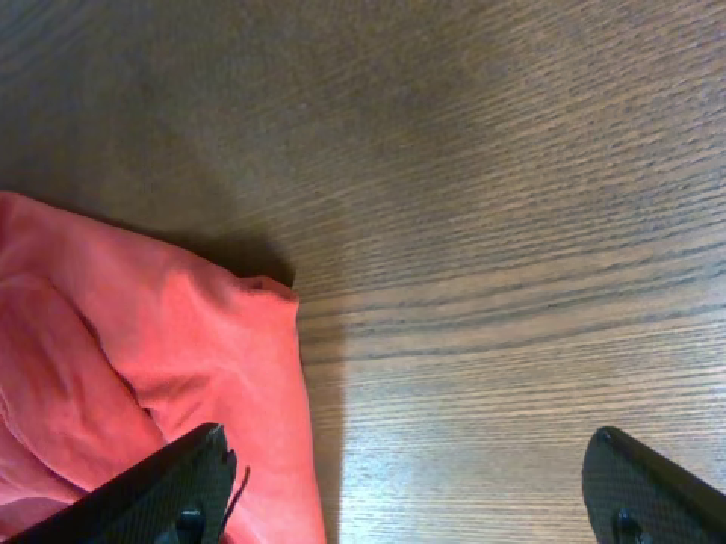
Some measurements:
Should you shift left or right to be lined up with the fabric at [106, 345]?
Compared with the jaws, the fabric at [106, 345] is off to the left.
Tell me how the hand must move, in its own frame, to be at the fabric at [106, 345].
The fingertips will meet the fabric at [106, 345] after a gripper-frame move of 12.9 cm to the left, 4.4 cm down and 10.3 cm forward.
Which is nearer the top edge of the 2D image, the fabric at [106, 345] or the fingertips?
The fabric at [106, 345] is closer to the top edge than the fingertips.
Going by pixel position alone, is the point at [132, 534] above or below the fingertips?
In the 2D image, the point at [132, 534] is below the fingertips.
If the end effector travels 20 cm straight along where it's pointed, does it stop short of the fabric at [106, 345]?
no
